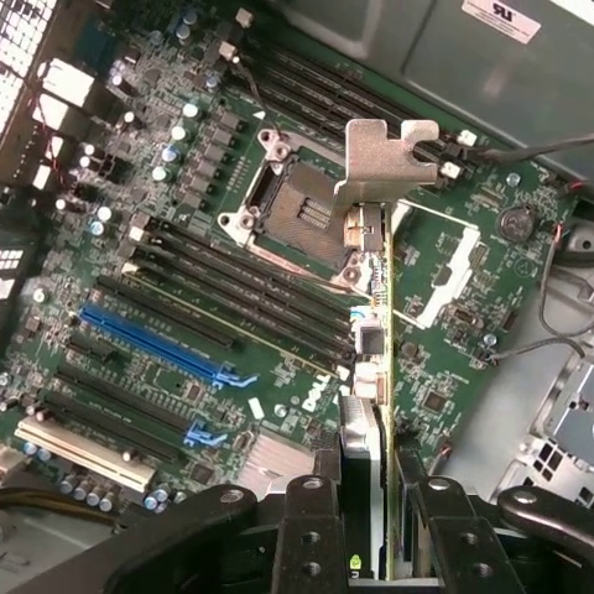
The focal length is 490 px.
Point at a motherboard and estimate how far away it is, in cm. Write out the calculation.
Location: (192, 337)
Edge pixels: (50, 224), (497, 348)
Apparent size = sqrt((497 - 50)^2 + (348 - 224)^2) = 464 px
Real size: about 28.8 cm
Depth = focal length * real size / apparent size = 490 * 28.8 / 464 = 30.4 cm
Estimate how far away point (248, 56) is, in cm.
28.3
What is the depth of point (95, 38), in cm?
27.7
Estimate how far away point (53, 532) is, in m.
0.286
